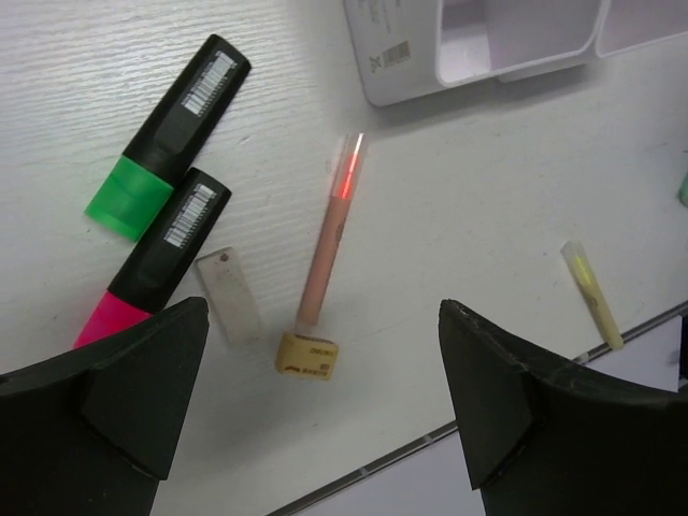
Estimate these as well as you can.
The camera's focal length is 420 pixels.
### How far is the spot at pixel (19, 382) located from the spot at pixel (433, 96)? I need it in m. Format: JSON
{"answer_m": 0.251}

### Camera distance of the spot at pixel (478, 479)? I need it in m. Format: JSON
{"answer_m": 0.107}

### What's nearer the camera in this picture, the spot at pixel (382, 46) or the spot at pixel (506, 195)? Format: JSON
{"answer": "spot at pixel (382, 46)"}

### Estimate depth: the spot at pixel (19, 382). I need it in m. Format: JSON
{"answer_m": 0.075}

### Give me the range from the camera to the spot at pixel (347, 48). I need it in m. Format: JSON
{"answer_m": 0.233}

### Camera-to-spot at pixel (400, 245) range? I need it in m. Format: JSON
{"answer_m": 0.269}

